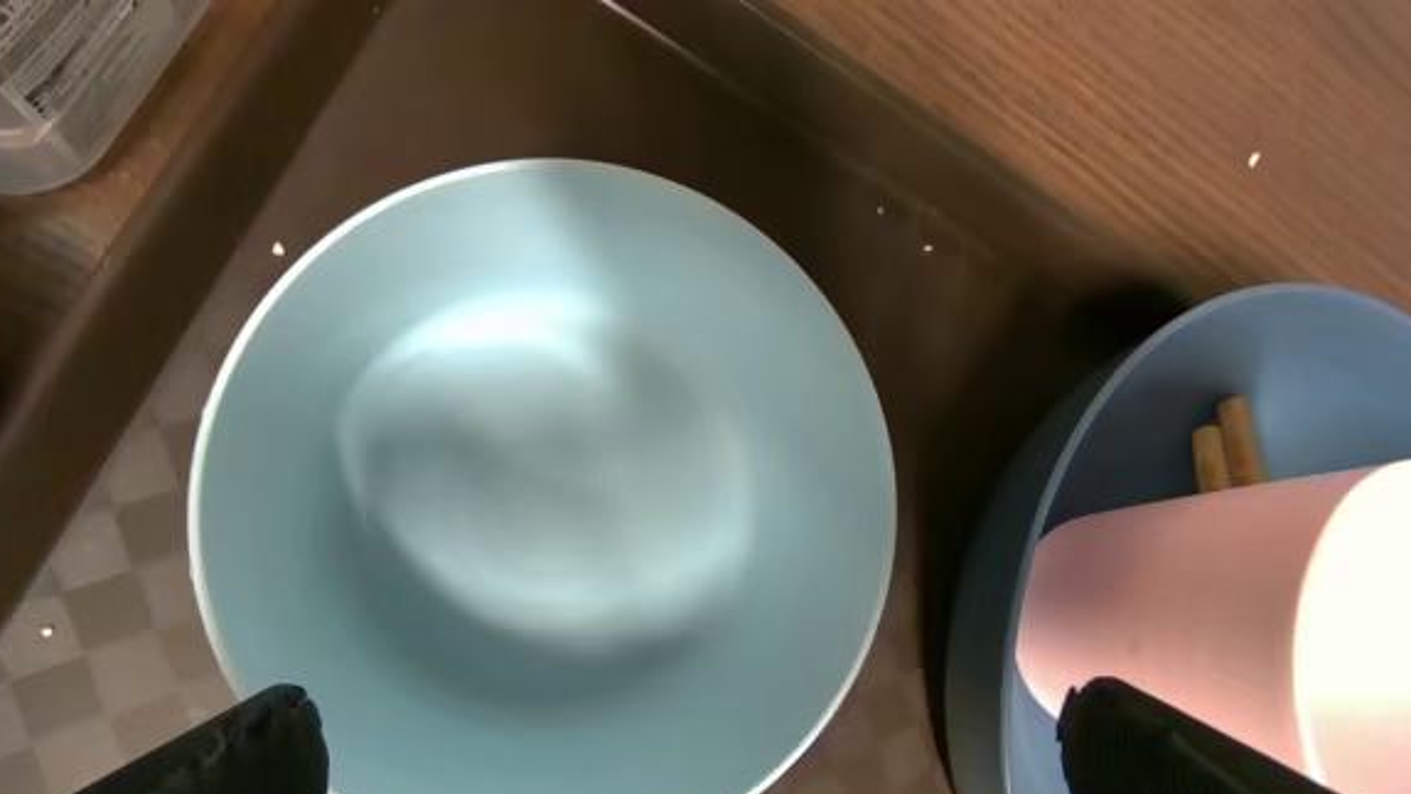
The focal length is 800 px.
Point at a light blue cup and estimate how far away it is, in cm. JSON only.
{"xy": [542, 495], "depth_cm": 17.6}
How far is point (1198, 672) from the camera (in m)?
0.15
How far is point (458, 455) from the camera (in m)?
0.17
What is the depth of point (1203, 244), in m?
0.26
